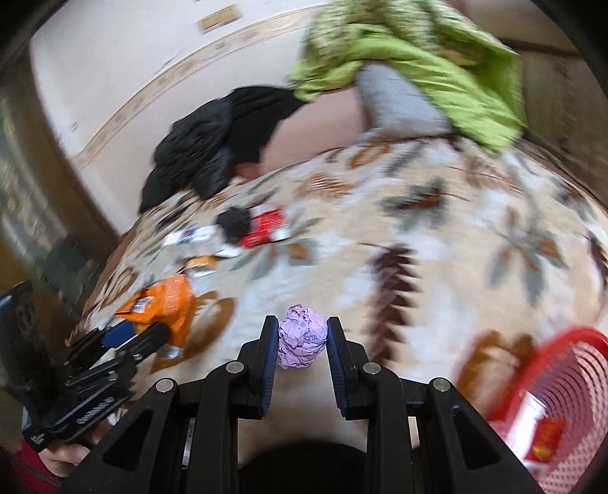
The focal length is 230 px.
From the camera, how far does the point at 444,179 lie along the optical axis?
35.4 centimetres

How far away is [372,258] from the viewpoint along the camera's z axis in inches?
11.13

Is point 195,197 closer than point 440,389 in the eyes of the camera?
No

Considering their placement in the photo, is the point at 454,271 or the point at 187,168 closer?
the point at 454,271

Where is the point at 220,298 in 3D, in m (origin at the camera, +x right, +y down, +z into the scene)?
(-0.118, 0.053, 0.332)

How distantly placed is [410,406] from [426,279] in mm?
196

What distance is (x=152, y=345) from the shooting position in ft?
0.48

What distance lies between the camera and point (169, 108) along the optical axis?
0.76 metres

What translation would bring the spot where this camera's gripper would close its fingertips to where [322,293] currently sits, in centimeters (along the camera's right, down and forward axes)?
(2.6, -0.1, 14.2)

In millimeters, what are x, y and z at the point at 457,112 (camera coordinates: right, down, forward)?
(409, -389, 406)

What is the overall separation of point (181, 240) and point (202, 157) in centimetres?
41.0

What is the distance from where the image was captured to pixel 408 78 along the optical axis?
0.45m

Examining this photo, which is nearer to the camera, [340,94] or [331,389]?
[331,389]

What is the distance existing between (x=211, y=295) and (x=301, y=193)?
27.6cm

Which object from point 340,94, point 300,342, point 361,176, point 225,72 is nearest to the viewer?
point 300,342

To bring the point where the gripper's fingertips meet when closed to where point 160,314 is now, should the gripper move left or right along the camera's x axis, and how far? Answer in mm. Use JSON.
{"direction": "left", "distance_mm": 113}

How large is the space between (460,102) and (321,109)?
0.43 m

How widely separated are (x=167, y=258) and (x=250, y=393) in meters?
0.47

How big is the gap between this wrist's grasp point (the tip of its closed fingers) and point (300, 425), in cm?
12.2

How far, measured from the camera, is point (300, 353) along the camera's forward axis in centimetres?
11.1

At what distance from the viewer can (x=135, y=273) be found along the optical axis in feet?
1.66

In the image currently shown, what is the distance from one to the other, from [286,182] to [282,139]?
215mm

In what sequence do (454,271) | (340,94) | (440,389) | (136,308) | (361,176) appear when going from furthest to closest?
(340,94) > (361,176) > (454,271) > (136,308) > (440,389)

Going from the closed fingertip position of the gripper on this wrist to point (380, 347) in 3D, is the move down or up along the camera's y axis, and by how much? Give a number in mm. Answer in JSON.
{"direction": "down", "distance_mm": 43}

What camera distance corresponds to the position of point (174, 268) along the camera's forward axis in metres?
0.44

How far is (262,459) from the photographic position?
162mm

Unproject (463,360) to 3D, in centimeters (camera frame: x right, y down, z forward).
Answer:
(14.8, 8.9, 15.9)
